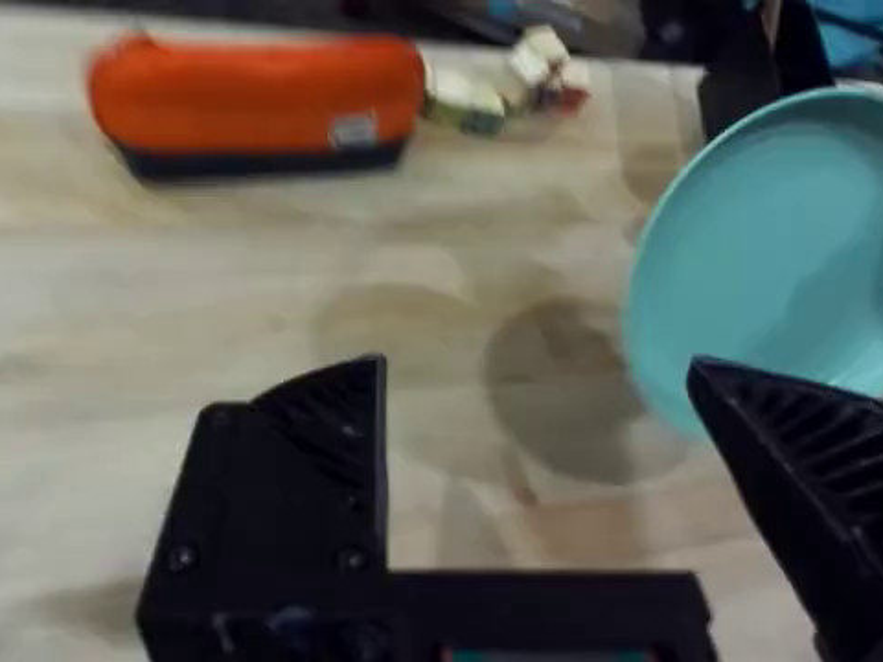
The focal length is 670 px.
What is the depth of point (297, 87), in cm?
44.2
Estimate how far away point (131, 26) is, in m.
0.535
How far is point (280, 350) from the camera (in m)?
0.454
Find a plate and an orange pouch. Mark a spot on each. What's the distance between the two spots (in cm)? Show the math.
Plate: at (797, 239), depth ≈ 33.0 cm
Orange pouch: at (256, 102), depth ≈ 44.1 cm
Difference across the image ≈ 30.8 cm
Depth difference = 44.1 - 33.0 = 11.1 cm
Total distance = sqrt(difference across the image^2 + depth difference^2) = sqrt(30.8^2 + 11.1^2) = 32.7 cm
